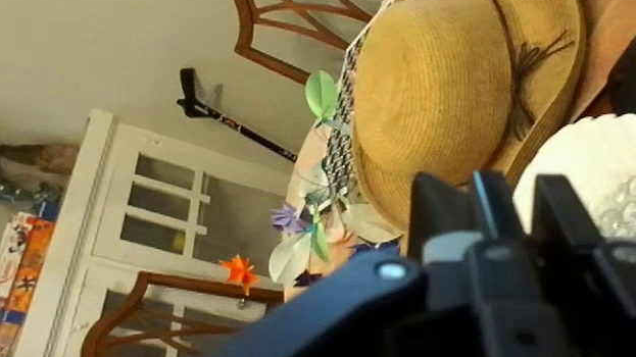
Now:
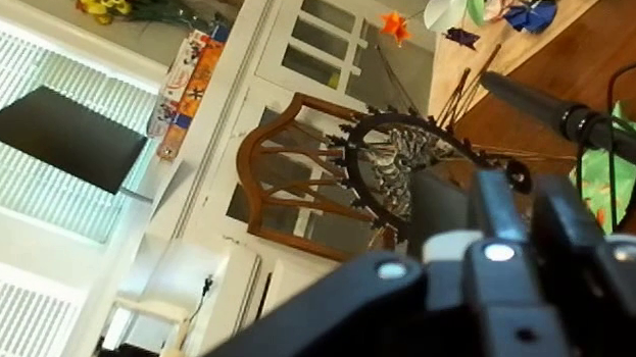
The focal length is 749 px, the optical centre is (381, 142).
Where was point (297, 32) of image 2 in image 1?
[134, 198]
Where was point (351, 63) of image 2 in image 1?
[195, 223]
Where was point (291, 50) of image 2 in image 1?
[129, 220]
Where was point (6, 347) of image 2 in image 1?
out of view
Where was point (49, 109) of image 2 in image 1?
out of view
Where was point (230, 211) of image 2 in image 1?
out of view
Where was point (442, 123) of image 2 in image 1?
hidden
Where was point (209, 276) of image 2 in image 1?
out of view
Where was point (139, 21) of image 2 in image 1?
out of view
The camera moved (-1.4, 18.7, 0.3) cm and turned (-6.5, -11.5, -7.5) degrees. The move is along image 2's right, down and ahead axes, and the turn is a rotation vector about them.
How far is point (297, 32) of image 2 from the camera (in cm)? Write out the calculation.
In image 1: (134, 198)
Lens distortion: small
Without the rotation = (134, 198) rotated by (6.5, 11.5, 7.5) degrees = (293, 91)
Parallax in y = 91 − 32 = 59 px
Pixels from centre = 91 − 142 = -51 px
Depth = (focal length × move down − pixels from centre × move ahead) ÷ parallax = (749 × 18.7 − (-51) × 0.3) ÷ 59 = (14006.3 − (-15.3)) ÷ 59 = 14021.6 ÷ 59 = 237.7 cm
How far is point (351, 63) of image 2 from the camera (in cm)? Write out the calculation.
In image 1: (195, 223)
Lens distortion: small
Without the rotation = (195, 223) rotated by (6.5, 11.5, 7.5) degrees = (346, 122)
Parallax in y = 122 − 63 = 59 px
Pixels from centre = 122 − 142 = -20 px
Depth = (focal length × move down − pixels from centre × move ahead) ÷ parallax = (749 × 18.7 − (-20) × 0.3) ÷ 59 = (14006.3 − (-6)) ÷ 59 = 14012.3 ÷ 59 = 237.5 cm
